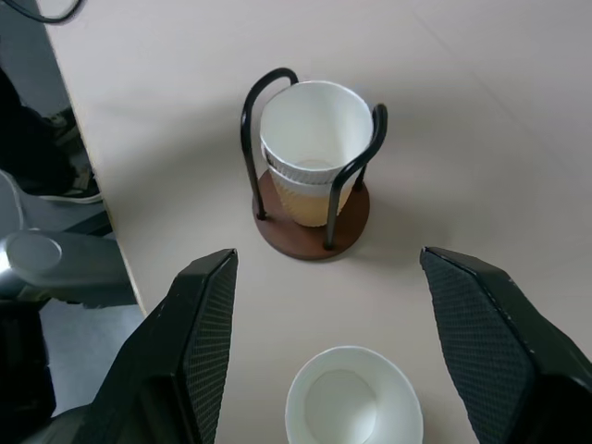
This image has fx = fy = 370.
Does the spot at (578, 351) sit beyond the 3.1 cm mark from the camera?
Options: No | Yes
Yes
How much is the distance from the spot at (578, 351) to the spot at (339, 386)?
Options: 14.8 cm | 36.4 cm | 9.5 cm | 23.2 cm
23.2 cm
Is the spot at (282, 96) located more distant from the camera compared to the spot at (271, 22)?
Options: Yes | No
No
Depth to the spot at (339, 386), please.
Options: 55.2 cm | 27.0 cm | 38.6 cm
27.0 cm
Range to the spot at (190, 359)?
Options: 11.5 cm | 21.2 cm | 6.2 cm
6.2 cm
From this vantage point, how far off is the spot at (216, 37)?
Options: 20.3 cm | 29.5 cm | 43.0 cm | 62.5 cm
43.0 cm
